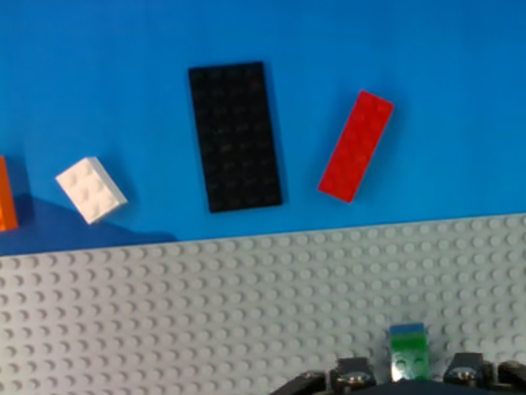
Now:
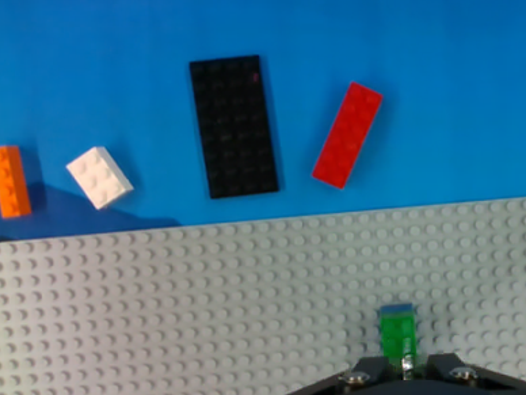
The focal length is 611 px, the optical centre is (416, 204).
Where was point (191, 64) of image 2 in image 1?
[191, 70]
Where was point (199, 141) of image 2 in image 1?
[199, 151]
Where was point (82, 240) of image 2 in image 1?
[72, 256]
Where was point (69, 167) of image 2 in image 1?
[59, 179]
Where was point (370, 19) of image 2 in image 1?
[381, 23]
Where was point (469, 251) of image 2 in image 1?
[484, 268]
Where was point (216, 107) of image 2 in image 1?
[216, 116]
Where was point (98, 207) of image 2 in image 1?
[89, 221]
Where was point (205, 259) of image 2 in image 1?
[203, 277]
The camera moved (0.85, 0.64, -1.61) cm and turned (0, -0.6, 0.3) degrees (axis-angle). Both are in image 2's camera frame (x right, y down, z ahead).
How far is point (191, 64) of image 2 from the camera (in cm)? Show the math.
In image 1: (191, 70)
Lens distortion: small
Without the rotation = (191, 70) rotated by (0, 0.6, -0.3) degrees = (198, 72)
Disparity in y = 72 − 64 = 8 px, too small to triangulate
Estimated depth ≈ 28.1 cm
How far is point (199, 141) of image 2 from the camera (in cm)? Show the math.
In image 1: (199, 151)
Lens distortion: small
Without the rotation = (199, 151) rotated by (0, 0.6, -0.3) degrees = (206, 152)
Disparity in y = 152 − 141 = 11 px
Pixels from centre = 152 − 204 = -52 px
Depth = (focal length × move down − pixels from centre × move ahead) / disparity = (611 × 0.64 − (-52) × (-1.61)) / 11 = (391.04 − 83.72) / 11 = 307.32 / 11 = 27.9 cm
